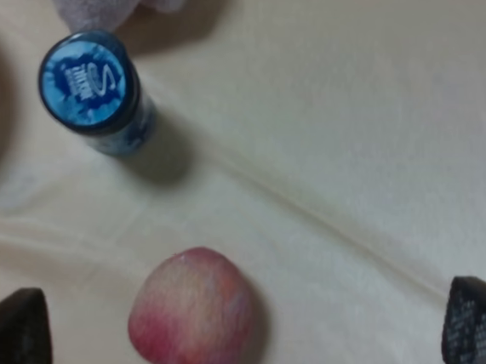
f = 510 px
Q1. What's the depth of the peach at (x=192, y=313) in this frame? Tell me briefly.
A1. Relative to the camera, the peach at (x=192, y=313) sits at a depth of 26.4 cm.

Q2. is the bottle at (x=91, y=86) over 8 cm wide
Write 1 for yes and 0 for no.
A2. 0

